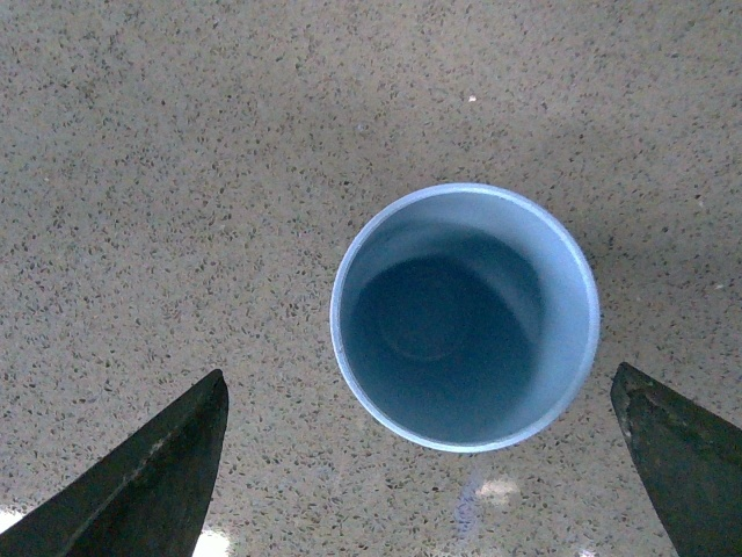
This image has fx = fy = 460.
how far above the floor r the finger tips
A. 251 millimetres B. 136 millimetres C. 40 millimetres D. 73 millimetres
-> B
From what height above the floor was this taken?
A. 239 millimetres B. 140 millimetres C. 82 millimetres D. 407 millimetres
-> A
